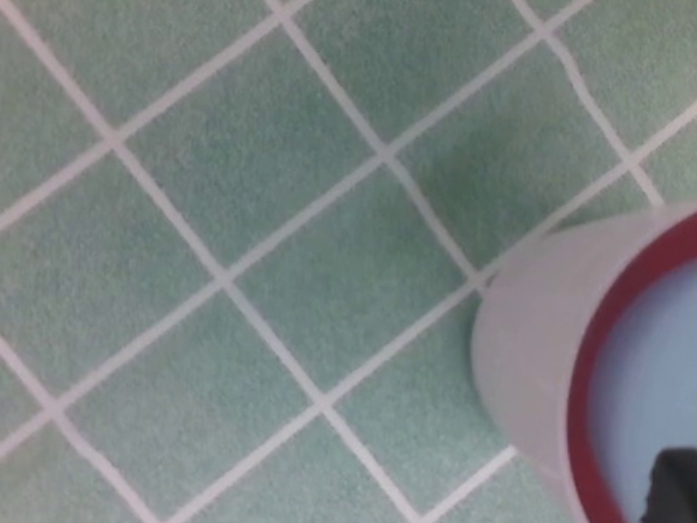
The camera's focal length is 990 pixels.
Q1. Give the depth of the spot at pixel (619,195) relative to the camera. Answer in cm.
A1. 21.8 cm

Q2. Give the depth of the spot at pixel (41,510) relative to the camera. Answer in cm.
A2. 21.0 cm

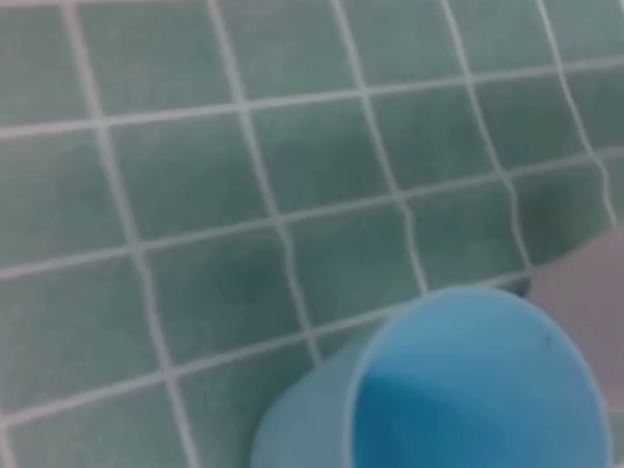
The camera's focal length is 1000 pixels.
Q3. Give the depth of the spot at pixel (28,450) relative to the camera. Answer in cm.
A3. 31.4 cm

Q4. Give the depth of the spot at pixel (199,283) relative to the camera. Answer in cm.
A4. 34.0 cm

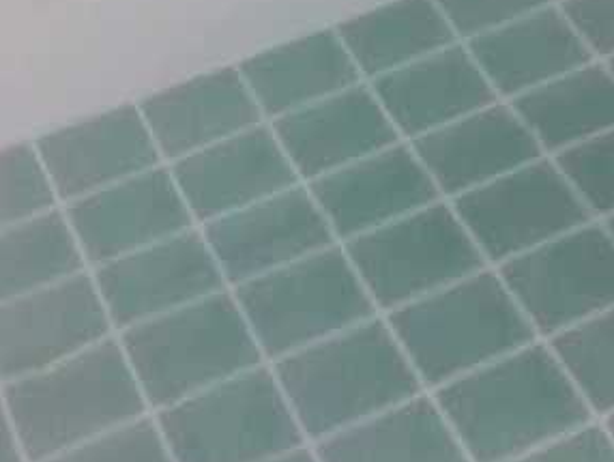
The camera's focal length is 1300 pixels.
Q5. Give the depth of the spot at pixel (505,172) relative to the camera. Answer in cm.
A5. 50.5 cm

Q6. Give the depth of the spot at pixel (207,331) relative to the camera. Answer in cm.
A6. 48.8 cm

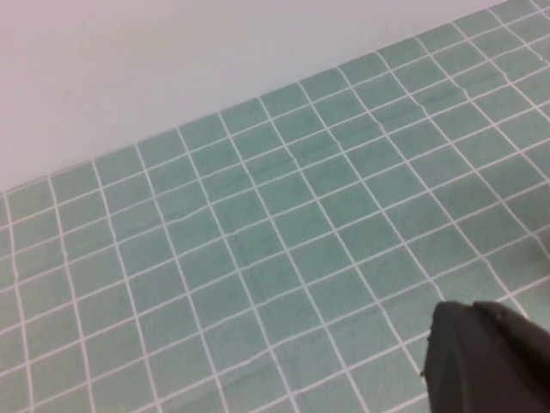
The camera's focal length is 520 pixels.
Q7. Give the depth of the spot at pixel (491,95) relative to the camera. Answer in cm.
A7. 49.7 cm

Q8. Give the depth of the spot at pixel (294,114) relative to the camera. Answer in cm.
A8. 54.5 cm

